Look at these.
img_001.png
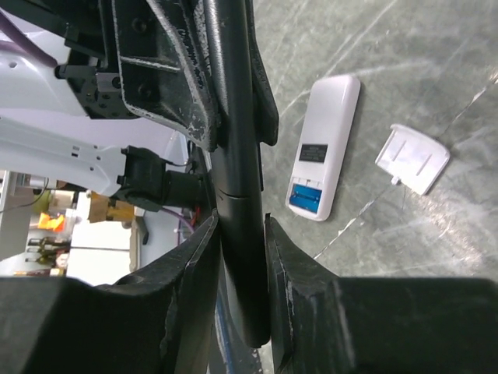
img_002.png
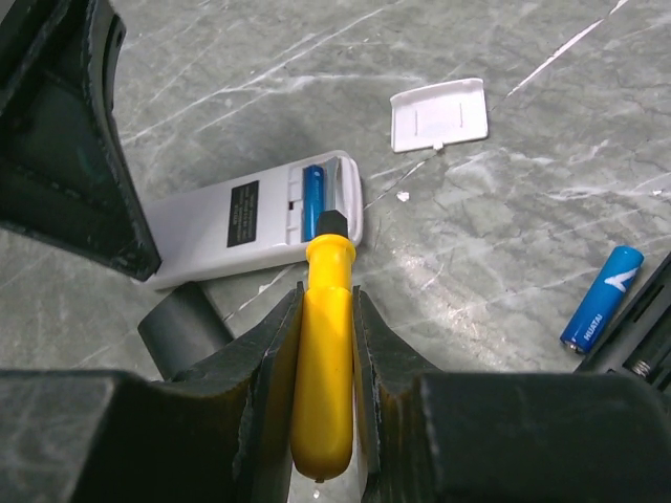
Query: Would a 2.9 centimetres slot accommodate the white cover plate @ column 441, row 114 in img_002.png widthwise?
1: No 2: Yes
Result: 1
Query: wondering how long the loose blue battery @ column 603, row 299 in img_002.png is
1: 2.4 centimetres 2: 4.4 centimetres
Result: 2
